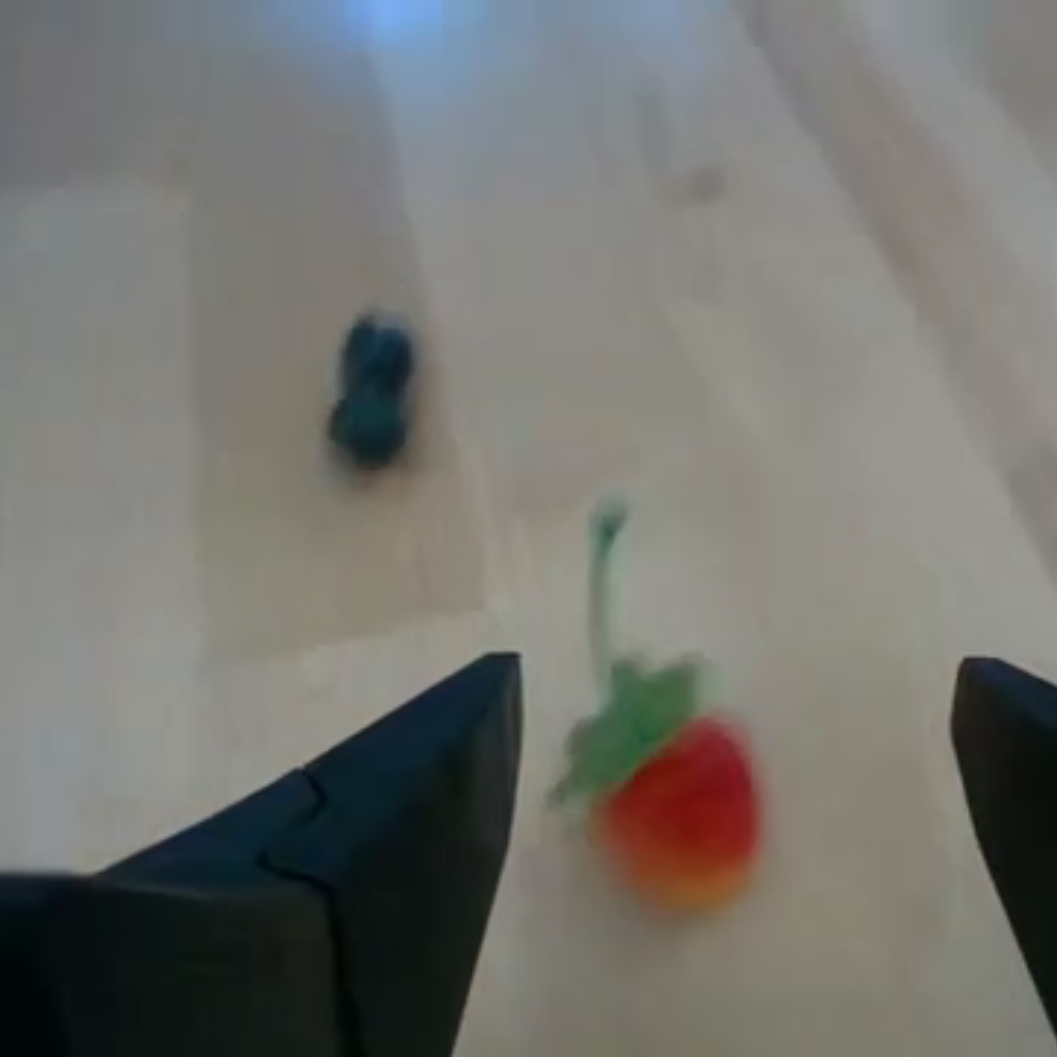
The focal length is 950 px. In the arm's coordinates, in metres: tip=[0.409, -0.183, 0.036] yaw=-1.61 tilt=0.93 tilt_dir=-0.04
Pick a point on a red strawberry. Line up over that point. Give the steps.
Red strawberry: pixel (679, 814)
Where the gripper would land: (713, 800)
Gap right in the picture: about -0.005 m
Gap up in the picture: about -0.001 m
Picture right, in the arm's axes = (cos(yaw), sin(yaw)) = (cos(-1.61), sin(-1.61)) = (-0.039, -0.999)
Picture up, in the arm's axes = (-sin(yaw), cos(yaw)) = (0.999, -0.039)
Move = gap right * picture right + gap up * picture up = -0.005 * (-0.039, -0.999) + (-0.001) * (0.999, -0.039) = (-0.001, 0.005) m
Goal = tip + move = (0.409, -0.183) + (-0.001, 0.005) = (0.408, -0.178) m
Distance to move = sqrt((-0.001)^2 + 0.005^2) = 0.005 m
Lined up to begin with (within 0.02 m)? 0.005 < 0.02, so yes
